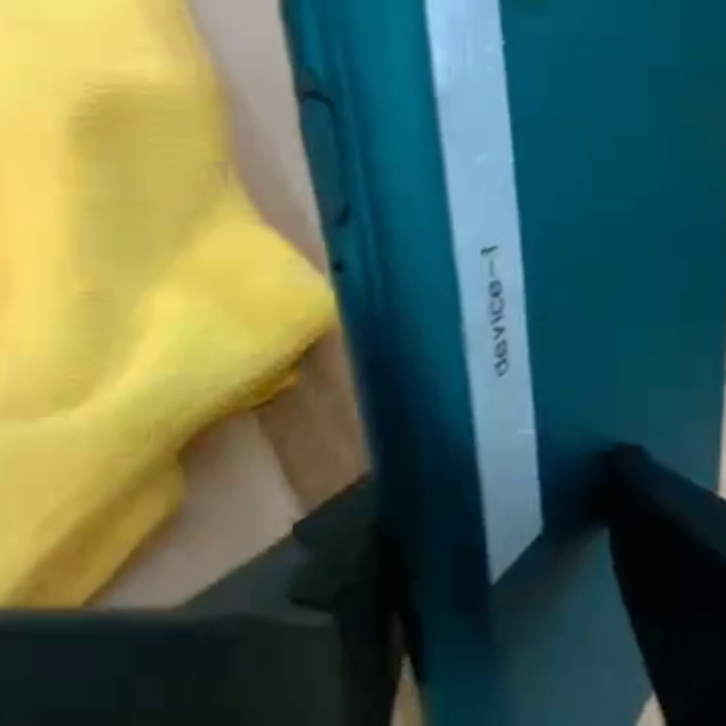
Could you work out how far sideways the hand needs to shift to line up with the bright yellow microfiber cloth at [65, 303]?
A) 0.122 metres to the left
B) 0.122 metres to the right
A) 0.122 metres to the left
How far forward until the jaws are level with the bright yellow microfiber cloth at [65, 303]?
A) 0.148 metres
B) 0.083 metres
B) 0.083 metres
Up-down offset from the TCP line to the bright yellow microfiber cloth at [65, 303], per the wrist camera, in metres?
0.010 metres up.
